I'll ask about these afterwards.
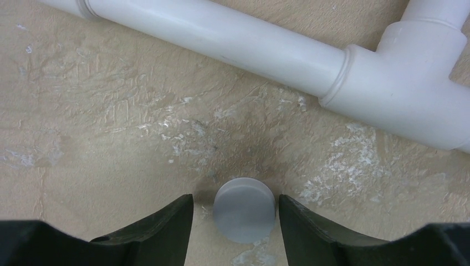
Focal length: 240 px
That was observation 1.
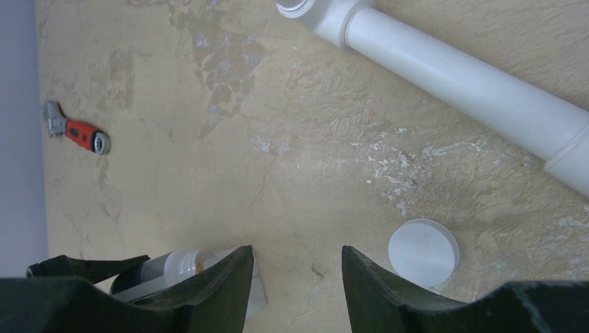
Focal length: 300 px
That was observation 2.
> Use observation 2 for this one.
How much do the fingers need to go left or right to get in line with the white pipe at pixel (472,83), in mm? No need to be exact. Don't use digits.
Right by eighty-seven millimetres
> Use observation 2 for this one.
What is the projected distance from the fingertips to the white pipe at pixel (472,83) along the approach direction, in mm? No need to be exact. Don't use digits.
Fifty millimetres
